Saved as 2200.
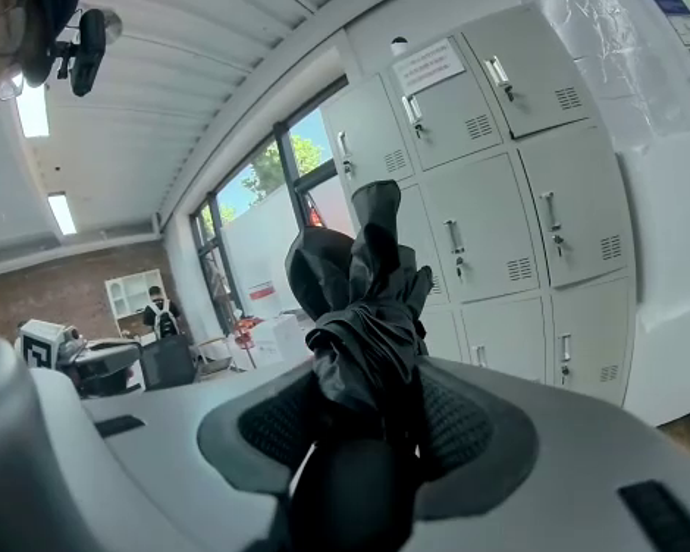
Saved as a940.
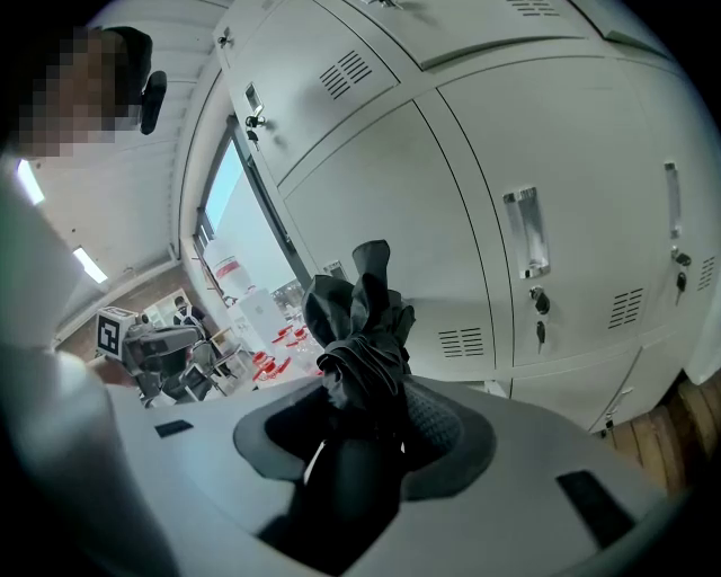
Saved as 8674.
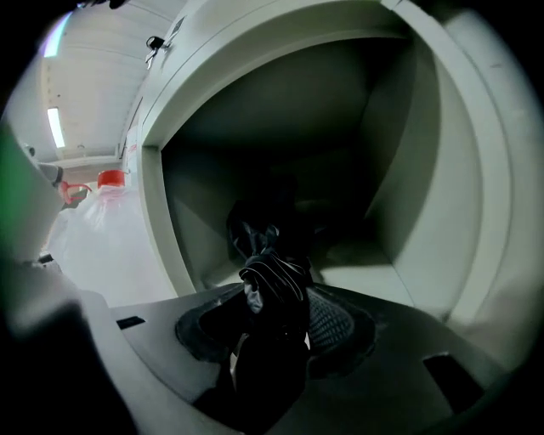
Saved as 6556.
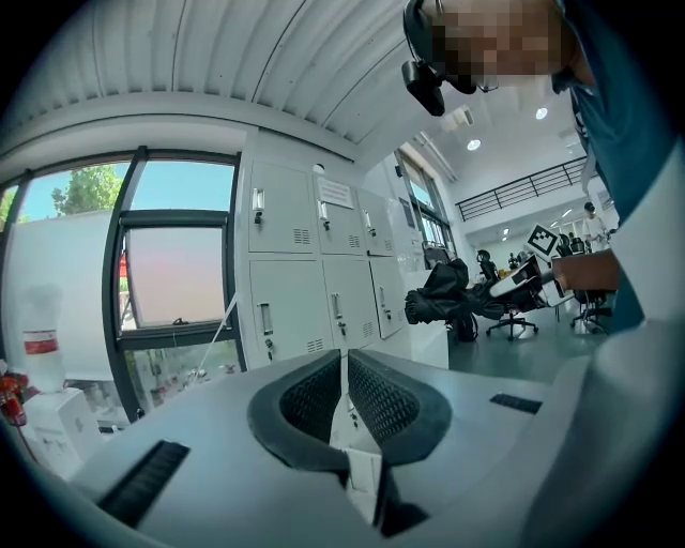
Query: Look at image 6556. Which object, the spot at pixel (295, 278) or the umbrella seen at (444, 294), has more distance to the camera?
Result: My answer is the spot at pixel (295, 278).
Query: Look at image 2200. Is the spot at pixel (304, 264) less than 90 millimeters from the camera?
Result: No.
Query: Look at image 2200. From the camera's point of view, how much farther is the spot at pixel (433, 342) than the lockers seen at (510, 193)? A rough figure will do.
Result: The spot at pixel (433, 342) is 287 millimeters farther back.
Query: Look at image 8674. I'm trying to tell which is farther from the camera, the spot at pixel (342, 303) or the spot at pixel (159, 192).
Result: The spot at pixel (159, 192) is further away.
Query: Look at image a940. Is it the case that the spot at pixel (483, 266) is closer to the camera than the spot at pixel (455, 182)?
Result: No.
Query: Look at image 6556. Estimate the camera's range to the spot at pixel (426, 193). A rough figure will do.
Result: About 4486 millimeters.
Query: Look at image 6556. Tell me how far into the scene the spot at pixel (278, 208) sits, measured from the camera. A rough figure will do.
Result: Roughly 623 millimeters from the viewpoint.
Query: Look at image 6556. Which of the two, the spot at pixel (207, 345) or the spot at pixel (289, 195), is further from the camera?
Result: Probably the spot at pixel (207, 345).
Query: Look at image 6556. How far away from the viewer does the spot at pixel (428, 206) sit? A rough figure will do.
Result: Close to 4035 millimeters.
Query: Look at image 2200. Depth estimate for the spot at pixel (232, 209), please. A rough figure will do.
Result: I'd say 2846 millimeters.
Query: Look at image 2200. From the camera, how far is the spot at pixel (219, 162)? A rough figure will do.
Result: The depth is 2271 millimeters.
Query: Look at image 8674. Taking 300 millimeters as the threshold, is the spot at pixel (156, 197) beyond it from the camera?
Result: No.
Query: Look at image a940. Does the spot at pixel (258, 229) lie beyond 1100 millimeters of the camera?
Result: Yes.
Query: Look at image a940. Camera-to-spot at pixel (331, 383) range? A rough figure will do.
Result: It's roughly 94 millimeters from the lens.
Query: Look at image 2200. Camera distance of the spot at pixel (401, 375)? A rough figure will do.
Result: Close to 101 millimeters.
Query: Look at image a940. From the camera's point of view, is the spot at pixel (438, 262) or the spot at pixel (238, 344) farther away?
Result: The spot at pixel (238, 344) is farther.
